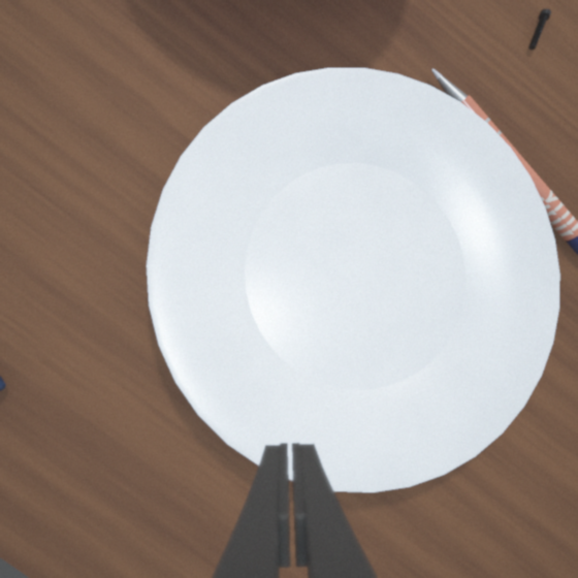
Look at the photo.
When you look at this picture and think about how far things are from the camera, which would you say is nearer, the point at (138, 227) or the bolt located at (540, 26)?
Looks like the point at (138, 227).
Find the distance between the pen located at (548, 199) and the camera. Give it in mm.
232 mm, roughly.
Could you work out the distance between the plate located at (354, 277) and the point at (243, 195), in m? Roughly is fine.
Roughly 0.07 m in a straight line.
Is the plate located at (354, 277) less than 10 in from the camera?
Yep.
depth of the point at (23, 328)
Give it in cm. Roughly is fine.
Depth: 20 cm.
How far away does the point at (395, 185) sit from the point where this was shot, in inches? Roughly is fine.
9 in from the camera.
